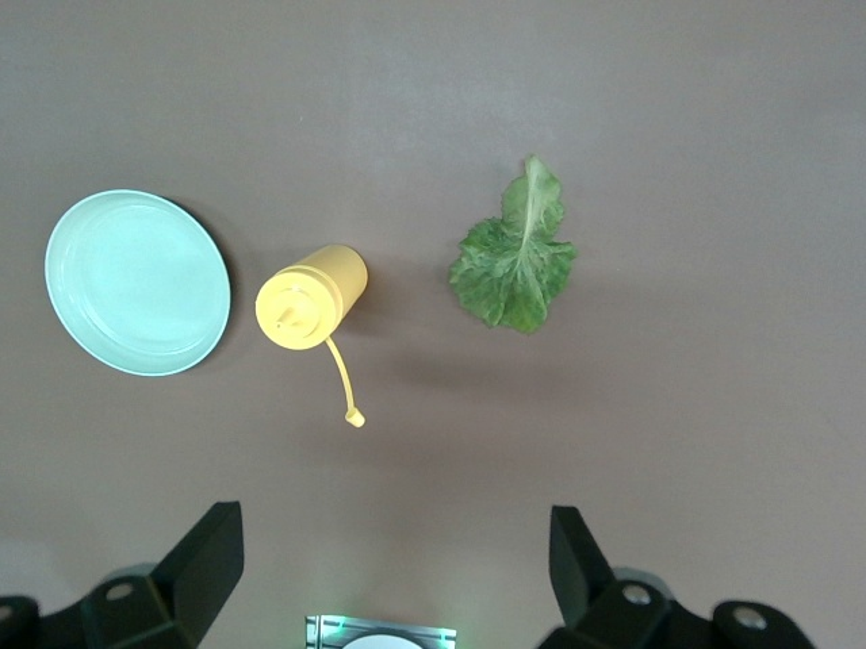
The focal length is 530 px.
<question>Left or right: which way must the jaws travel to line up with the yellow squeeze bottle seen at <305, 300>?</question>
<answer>left</answer>
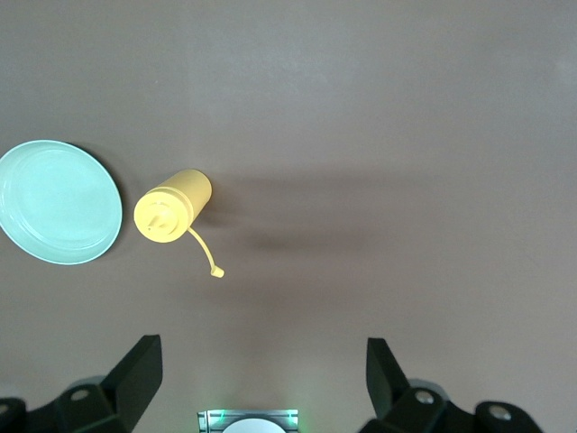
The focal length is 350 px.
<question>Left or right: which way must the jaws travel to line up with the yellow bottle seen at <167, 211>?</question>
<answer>left</answer>
